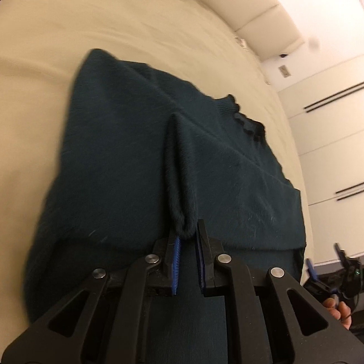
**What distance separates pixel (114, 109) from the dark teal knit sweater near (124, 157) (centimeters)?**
3.2

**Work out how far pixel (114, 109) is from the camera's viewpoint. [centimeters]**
9.4

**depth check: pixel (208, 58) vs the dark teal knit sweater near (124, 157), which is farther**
pixel (208, 58)

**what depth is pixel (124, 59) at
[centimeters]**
14.1

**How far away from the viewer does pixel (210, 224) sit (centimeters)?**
13.8

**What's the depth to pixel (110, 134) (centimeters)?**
8.9

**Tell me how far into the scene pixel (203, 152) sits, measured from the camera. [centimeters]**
14.1

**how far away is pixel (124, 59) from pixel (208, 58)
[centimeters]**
24.5

